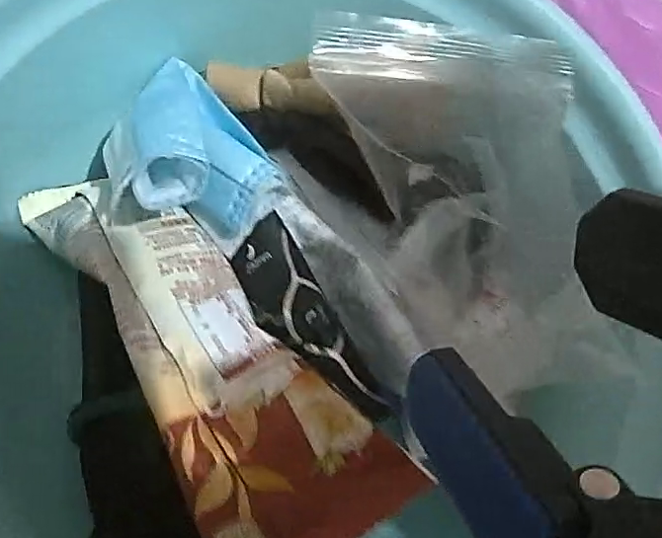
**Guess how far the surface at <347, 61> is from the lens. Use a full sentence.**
From the lens, the surface at <347, 61> is about 7.4 inches away.

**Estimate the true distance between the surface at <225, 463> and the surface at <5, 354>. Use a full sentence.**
The real-world distance between the surface at <225, 463> and the surface at <5, 354> is approximately 3.2 inches.

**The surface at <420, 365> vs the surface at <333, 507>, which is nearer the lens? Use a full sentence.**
Between the surface at <333, 507> and the surface at <420, 365>, the nearer to the camera turns out to be the surface at <420, 365>.

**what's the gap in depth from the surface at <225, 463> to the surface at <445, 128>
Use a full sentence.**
From the viewpoint, the surface at <445, 128> is farther than the surface at <225, 463> by approximately 2.2 inches.

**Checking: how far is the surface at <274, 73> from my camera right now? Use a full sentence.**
The z-distance from the camera to the surface at <274, 73> is 8.5 inches.

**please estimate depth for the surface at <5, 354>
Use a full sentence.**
The camera sees the surface at <5, 354> at a depth of 6.7 inches.

